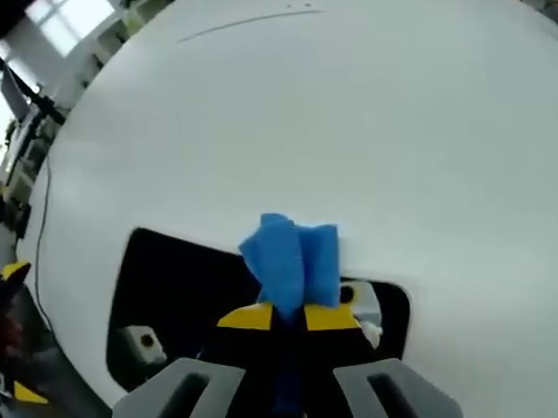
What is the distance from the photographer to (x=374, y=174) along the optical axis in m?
0.15

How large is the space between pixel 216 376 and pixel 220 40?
40.7 cm

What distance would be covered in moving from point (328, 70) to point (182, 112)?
0.17m

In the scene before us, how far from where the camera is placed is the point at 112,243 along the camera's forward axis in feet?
0.65

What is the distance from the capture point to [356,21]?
23.0 cm

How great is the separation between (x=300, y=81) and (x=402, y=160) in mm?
126

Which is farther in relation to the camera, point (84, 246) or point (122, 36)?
point (122, 36)

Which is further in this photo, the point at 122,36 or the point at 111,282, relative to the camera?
the point at 122,36

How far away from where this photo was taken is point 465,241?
0.12 m

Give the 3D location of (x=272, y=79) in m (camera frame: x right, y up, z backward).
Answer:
(-0.007, 0.135, -0.217)

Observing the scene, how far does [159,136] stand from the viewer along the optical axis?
9.20 inches

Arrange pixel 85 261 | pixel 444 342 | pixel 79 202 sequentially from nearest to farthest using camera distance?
pixel 444 342 → pixel 85 261 → pixel 79 202

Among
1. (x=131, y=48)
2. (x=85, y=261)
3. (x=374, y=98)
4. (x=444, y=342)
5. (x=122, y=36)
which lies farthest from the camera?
(x=122, y=36)

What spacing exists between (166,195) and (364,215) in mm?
167

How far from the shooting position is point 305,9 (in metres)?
0.28

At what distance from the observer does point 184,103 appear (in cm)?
24.4

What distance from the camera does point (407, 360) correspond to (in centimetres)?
10.3

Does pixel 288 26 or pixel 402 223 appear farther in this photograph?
pixel 288 26

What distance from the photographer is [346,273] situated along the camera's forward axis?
13.4 centimetres

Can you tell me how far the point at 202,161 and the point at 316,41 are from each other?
199 millimetres

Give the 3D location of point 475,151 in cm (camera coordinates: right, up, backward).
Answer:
(15.7, 4.4, -13.4)

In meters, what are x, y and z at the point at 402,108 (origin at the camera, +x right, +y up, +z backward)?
(0.104, 0.084, -0.164)

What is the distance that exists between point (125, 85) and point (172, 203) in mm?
359
